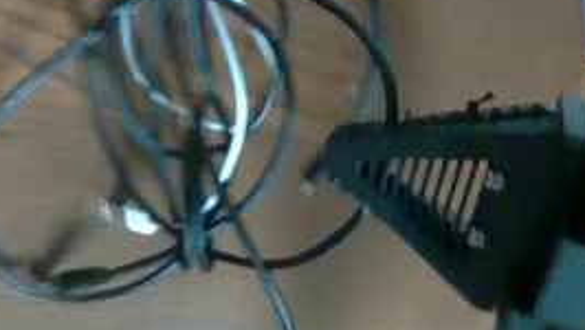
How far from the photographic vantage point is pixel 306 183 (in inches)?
19.92

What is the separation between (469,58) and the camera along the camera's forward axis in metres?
0.677

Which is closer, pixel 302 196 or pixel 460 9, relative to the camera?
pixel 302 196

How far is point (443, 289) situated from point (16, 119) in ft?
1.721

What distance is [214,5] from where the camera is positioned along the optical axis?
402 millimetres

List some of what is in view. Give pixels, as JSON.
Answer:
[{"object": "cables", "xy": [194, 122]}]

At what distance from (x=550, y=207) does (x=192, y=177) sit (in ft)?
0.778

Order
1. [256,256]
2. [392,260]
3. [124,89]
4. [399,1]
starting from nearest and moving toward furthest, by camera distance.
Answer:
[124,89] → [256,256] → [399,1] → [392,260]

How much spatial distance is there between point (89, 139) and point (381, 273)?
339 mm

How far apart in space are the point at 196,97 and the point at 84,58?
0.079 m

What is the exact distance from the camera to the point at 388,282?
2.085 ft

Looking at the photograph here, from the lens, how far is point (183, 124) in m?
0.401

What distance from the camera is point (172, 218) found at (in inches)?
16.13

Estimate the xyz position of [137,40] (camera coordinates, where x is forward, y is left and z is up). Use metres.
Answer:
(0.364, 0.079, 0.063)

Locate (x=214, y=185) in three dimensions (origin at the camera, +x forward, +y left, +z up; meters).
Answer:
(0.429, 0.047, -0.013)

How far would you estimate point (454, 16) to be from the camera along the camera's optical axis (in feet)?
2.083

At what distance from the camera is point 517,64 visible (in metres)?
0.774

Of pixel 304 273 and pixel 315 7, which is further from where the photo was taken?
pixel 304 273
